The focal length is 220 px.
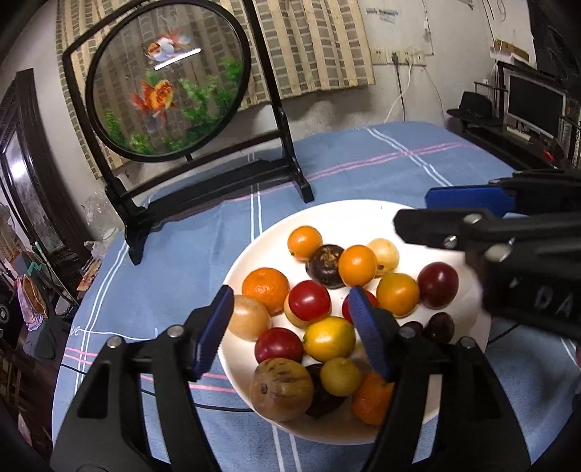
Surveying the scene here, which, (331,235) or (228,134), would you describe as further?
(228,134)

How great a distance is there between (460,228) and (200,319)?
0.351 ft

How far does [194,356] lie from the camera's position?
0.063m

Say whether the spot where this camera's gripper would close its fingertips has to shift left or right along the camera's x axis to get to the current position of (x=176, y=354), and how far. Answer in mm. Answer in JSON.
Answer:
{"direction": "left", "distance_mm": 38}

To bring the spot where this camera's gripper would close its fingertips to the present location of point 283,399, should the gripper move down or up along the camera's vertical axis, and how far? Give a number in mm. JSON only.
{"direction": "down", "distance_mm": 62}

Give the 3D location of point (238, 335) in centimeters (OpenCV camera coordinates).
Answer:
(-4.4, 8.9, 17.0)

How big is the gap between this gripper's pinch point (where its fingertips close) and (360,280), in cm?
7.4

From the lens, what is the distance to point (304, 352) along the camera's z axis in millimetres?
151

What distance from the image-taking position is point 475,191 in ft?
0.288

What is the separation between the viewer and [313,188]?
37.6cm

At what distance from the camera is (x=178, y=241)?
34.5 cm

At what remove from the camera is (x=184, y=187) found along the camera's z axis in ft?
1.236

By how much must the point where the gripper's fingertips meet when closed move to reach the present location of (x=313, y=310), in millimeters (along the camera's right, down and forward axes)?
(17, 23, 23)

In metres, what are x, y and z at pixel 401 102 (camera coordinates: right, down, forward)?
(0.545, -0.629, 0.869)

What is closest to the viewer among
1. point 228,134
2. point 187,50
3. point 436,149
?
point 187,50

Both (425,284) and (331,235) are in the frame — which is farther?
(331,235)

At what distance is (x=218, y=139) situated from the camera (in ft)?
3.045

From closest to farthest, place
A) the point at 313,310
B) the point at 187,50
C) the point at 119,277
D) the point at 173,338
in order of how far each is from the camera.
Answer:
the point at 173,338 → the point at 313,310 → the point at 187,50 → the point at 119,277

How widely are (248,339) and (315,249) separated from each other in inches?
4.47

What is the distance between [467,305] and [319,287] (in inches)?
5.54

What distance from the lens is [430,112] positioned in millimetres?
917

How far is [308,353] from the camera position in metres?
0.147

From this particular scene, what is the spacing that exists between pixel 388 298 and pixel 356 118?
39.55 inches

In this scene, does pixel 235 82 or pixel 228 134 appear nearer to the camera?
pixel 235 82

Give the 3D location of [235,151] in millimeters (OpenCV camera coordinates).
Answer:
(-93, -133, 353)

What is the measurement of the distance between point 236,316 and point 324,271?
0.296ft

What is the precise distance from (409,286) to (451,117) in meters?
1.330
